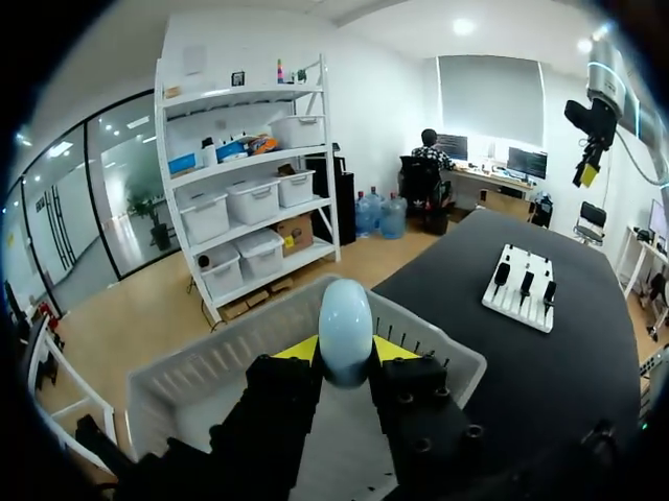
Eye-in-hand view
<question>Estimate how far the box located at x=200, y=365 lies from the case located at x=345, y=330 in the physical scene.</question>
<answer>approx. 245 millimetres</answer>
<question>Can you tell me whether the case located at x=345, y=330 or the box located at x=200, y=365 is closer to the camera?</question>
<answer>the case</answer>
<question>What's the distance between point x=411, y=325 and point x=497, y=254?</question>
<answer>approx. 426 millimetres</answer>
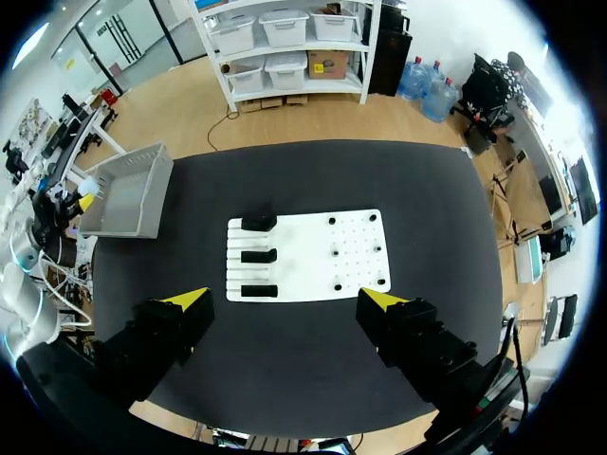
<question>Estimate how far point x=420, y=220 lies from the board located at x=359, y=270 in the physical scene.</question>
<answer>approx. 173 millimetres</answer>
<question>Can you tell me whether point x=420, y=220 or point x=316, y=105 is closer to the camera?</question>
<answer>point x=420, y=220</answer>
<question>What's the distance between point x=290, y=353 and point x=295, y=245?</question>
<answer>approx. 200 millimetres</answer>
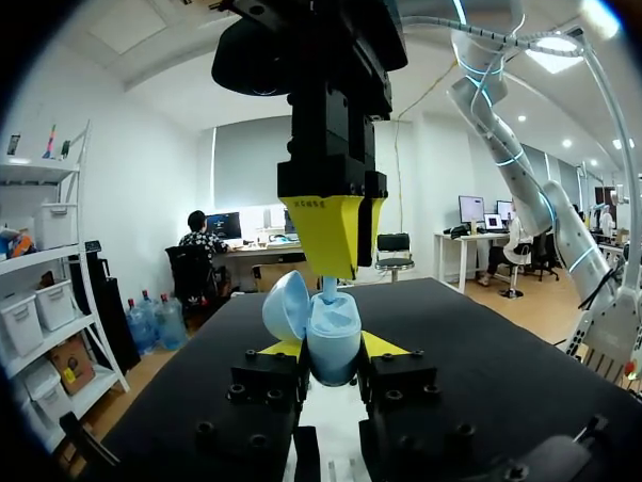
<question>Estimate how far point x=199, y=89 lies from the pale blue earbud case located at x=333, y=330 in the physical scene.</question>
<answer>approx. 2708 millimetres</answer>
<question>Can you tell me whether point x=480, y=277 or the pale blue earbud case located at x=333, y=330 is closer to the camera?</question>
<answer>the pale blue earbud case located at x=333, y=330</answer>
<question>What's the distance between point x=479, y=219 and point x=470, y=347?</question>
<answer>approx. 2821 millimetres</answer>
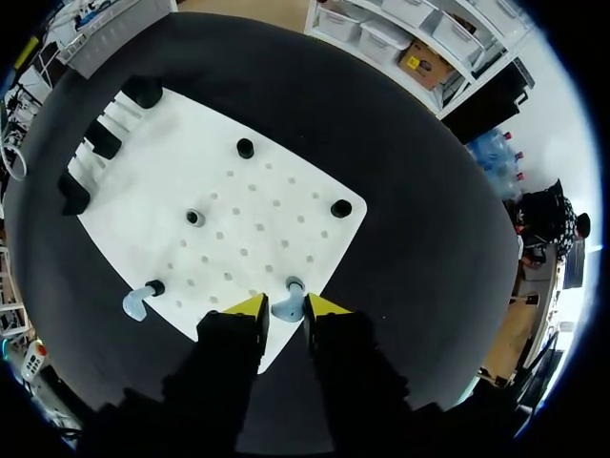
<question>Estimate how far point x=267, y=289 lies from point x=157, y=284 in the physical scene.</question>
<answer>approx. 80 millimetres</answer>
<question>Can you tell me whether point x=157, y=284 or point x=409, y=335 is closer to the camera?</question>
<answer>point x=157, y=284</answer>
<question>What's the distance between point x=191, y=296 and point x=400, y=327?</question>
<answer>approx. 173 millimetres</answer>
